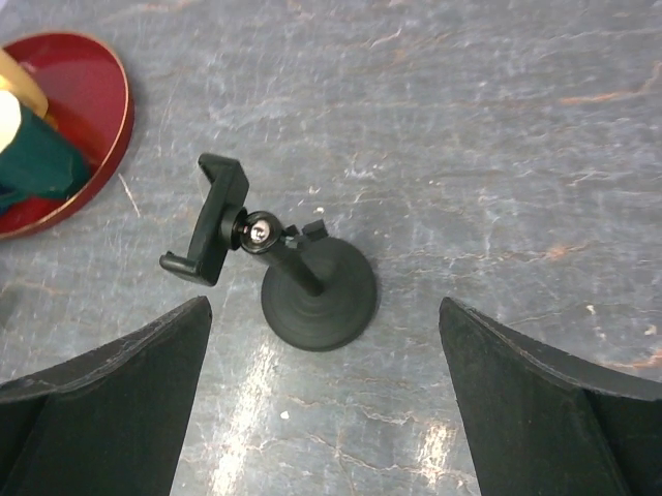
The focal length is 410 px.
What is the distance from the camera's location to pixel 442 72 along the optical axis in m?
0.45

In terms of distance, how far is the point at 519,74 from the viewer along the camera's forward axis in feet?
1.43

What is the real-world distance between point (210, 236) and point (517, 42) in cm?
42.2

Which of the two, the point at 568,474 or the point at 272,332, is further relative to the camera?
the point at 272,332

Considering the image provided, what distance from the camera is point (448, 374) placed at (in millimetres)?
354

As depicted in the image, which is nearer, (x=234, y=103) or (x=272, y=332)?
(x=272, y=332)

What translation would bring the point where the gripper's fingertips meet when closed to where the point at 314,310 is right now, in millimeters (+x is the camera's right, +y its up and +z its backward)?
(-11, -36, -226)

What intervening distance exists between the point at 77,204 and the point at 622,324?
22.42 inches

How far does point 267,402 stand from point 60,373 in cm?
31.3

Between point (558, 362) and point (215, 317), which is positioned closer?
point (558, 362)

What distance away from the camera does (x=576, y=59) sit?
43.0 cm

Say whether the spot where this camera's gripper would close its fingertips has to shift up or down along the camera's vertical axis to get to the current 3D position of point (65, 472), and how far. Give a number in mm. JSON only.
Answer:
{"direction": "down", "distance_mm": 18}

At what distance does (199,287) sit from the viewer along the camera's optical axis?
0.42 meters

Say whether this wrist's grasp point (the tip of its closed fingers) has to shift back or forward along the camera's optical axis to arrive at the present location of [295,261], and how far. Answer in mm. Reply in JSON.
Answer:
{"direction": "forward", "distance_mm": 127}

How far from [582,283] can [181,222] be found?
1.329 feet

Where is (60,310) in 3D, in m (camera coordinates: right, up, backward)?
(-0.294, -0.068, -0.439)

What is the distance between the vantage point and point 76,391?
0.07m

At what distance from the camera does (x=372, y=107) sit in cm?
45.3

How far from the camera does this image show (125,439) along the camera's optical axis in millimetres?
88

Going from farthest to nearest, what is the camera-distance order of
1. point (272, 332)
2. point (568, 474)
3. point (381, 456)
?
1. point (272, 332)
2. point (381, 456)
3. point (568, 474)

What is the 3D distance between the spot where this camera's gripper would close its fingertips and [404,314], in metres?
0.24

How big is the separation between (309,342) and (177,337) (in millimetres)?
263

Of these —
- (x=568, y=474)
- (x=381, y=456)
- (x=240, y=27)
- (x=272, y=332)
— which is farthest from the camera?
(x=240, y=27)

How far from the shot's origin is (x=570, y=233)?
1.229 feet

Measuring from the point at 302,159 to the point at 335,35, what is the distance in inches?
6.89

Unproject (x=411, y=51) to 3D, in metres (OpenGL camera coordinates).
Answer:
(0.096, 0.231, -0.469)

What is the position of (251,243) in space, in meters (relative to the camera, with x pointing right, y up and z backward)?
(-0.045, 0.003, -0.234)
